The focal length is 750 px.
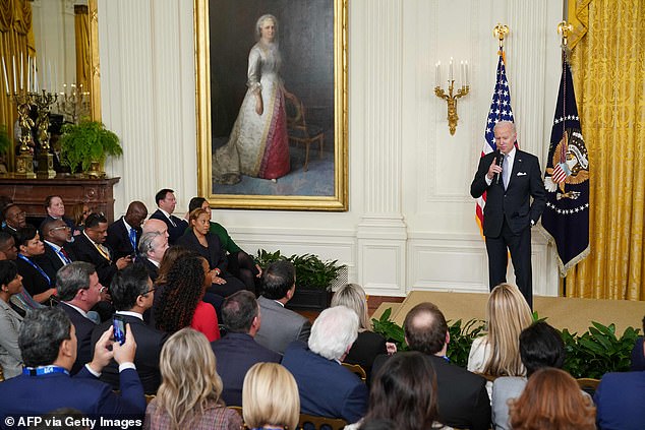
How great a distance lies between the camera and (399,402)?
2639 mm

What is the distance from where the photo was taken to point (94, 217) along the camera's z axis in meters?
7.03

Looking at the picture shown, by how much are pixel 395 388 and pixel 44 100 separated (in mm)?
8234

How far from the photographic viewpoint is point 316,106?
29.0 ft

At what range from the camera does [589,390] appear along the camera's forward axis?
394 centimetres

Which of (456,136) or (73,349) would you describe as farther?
(456,136)

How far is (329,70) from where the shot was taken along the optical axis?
876 centimetres

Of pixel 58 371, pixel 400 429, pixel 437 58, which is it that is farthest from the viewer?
pixel 437 58

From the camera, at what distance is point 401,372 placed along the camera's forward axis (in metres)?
2.66

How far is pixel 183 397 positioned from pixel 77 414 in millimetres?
576

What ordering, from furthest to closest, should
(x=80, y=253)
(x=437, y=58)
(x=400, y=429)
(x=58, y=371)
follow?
1. (x=437, y=58)
2. (x=80, y=253)
3. (x=58, y=371)
4. (x=400, y=429)

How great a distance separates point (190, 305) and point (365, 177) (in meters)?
4.72

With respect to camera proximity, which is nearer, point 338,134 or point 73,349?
point 73,349

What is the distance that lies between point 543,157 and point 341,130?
229 centimetres

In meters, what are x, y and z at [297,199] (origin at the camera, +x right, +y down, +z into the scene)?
(-0.30, -0.18, 9.01)

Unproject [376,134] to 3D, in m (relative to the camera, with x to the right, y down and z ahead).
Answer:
(0.63, -0.93, 8.70)

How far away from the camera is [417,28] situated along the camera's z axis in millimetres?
8461

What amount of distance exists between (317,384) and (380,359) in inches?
14.4

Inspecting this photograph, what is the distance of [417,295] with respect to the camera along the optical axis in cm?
828

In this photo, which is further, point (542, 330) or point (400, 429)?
point (542, 330)

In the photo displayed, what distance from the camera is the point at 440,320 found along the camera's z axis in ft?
11.6

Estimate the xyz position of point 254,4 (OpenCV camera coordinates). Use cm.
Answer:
(-80, -249, 891)

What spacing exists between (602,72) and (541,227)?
1.72 meters
